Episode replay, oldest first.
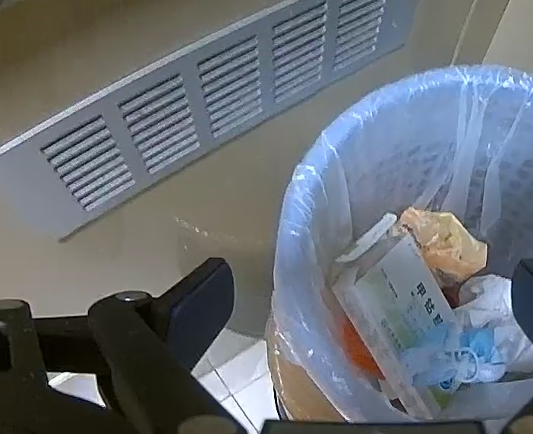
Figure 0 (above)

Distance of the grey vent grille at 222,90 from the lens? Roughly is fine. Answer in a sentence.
The camera is separated from the grey vent grille at 222,90 by 26 centimeters.
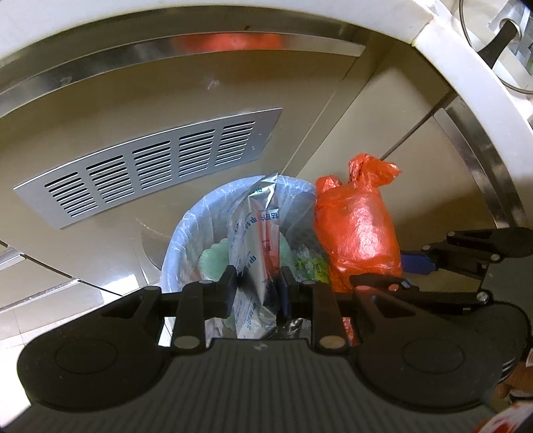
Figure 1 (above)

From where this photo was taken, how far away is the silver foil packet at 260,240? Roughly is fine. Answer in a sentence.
The distance from the camera to the silver foil packet at 260,240 is 14 centimeters.
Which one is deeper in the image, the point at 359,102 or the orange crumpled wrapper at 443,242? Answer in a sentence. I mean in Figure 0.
Of the orange crumpled wrapper at 443,242 and the point at 359,102, the one with the larger depth is the orange crumpled wrapper at 443,242.
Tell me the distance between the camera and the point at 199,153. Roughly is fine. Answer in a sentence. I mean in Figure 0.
The distance from the camera to the point at 199,153 is 29 centimeters.
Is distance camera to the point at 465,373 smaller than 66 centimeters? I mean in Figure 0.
Yep.
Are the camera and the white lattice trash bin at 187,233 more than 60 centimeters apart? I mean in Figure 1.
Nope.
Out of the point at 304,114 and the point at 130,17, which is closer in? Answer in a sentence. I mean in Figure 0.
Between the point at 130,17 and the point at 304,114, the nearer to the camera turns out to be the point at 130,17.
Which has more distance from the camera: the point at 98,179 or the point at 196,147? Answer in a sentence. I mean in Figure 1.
Checking the point at 196,147 against the point at 98,179, the farther from the camera turns out to be the point at 196,147.
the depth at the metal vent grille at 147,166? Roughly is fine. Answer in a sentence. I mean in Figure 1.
From the lens, the metal vent grille at 147,166 is about 18 centimeters away.
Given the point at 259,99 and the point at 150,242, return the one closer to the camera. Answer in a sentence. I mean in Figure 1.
Looking at the point at 259,99 and the point at 150,242, what sits nearer the lens is the point at 259,99.
